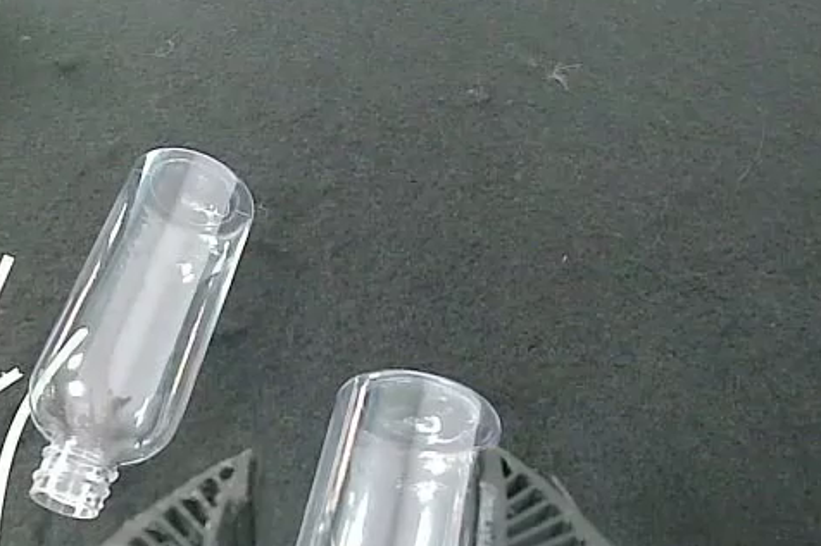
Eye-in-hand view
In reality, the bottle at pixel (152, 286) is 4.0 centimeters wide.
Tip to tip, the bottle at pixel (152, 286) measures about 11.0 centimeters.
